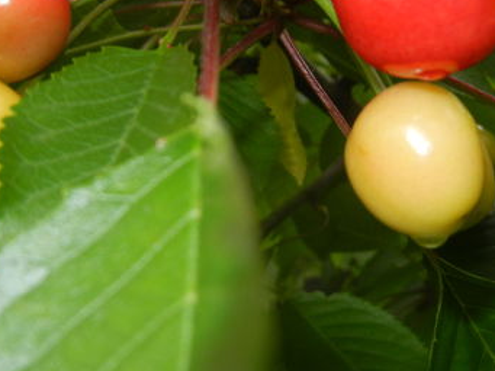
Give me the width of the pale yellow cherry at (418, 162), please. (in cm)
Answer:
1.5
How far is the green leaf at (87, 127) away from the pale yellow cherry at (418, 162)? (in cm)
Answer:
3.7
